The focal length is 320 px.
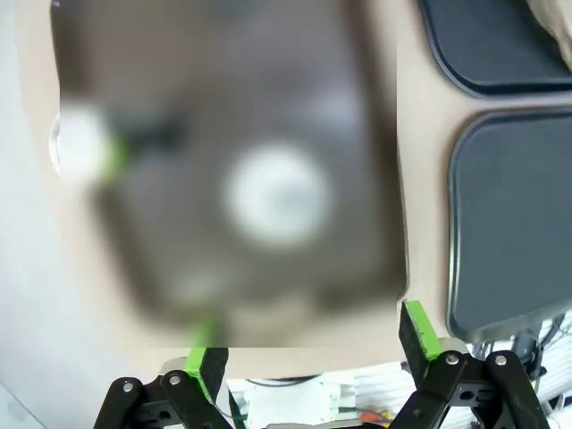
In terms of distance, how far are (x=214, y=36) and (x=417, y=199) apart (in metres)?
0.233

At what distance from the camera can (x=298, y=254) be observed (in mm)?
309

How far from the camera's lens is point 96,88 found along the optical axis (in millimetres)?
261

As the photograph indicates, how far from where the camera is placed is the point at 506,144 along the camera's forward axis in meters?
0.256

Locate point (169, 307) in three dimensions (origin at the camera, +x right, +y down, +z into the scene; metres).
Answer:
(-0.134, 0.102, 0.347)

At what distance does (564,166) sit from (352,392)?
1.762 feet

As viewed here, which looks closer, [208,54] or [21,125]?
[208,54]

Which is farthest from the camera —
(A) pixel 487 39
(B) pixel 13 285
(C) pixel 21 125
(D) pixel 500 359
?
(B) pixel 13 285

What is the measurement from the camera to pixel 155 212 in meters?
0.303

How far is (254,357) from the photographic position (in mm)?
369

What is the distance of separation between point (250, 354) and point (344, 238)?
7.41 inches

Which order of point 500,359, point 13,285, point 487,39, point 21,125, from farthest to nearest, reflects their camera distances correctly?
1. point 13,285
2. point 21,125
3. point 487,39
4. point 500,359

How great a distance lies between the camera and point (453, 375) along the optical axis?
0.260ft

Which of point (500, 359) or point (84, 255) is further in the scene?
point (84, 255)

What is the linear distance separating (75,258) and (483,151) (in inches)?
18.27

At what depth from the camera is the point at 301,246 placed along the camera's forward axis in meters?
0.305

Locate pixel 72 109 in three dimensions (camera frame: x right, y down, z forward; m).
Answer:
(-0.219, -0.113, 0.269)

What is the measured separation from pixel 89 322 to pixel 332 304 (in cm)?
33.0

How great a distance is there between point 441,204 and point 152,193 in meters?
0.278

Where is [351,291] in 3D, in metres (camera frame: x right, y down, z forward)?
(0.067, 0.074, 0.321)

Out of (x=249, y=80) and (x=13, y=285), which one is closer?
(x=249, y=80)

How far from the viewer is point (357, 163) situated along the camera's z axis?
0.899 ft

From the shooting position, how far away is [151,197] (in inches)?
11.74
